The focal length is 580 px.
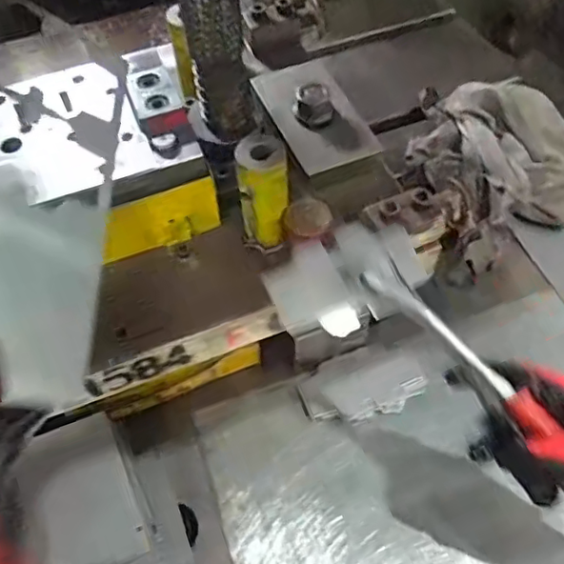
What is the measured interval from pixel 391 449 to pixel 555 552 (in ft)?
0.52

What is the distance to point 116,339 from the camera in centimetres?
48.6

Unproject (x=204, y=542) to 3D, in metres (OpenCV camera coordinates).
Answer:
(-0.068, 0.228, 0.507)

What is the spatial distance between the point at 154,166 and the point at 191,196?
0.146ft

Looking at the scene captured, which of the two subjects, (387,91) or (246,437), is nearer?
(246,437)

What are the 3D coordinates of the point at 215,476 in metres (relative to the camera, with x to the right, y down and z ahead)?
(-0.061, 0.180, 0.537)

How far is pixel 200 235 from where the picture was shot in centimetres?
52.2

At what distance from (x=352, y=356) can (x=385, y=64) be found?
1.583 feet

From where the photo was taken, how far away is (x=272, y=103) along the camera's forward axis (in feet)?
1.92

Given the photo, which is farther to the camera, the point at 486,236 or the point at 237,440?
the point at 486,236

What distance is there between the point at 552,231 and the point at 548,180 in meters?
0.06

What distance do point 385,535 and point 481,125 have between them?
18.85 inches

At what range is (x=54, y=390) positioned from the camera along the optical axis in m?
0.36

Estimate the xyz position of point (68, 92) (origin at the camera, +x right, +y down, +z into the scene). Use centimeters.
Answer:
(-18.9, -16.8, 51.4)

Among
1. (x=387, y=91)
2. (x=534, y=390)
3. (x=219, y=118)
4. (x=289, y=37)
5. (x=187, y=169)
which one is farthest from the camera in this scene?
(x=387, y=91)

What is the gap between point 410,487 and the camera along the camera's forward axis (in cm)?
52.2

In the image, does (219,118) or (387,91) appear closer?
(219,118)

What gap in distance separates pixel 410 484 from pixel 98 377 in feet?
0.95

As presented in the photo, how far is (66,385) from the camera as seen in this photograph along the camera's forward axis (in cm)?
36.1

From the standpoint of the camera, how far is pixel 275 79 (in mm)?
600

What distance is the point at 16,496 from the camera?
0.32 m

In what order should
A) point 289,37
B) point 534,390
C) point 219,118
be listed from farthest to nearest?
point 289,37 → point 219,118 → point 534,390

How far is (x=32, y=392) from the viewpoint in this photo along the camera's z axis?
34.5 cm
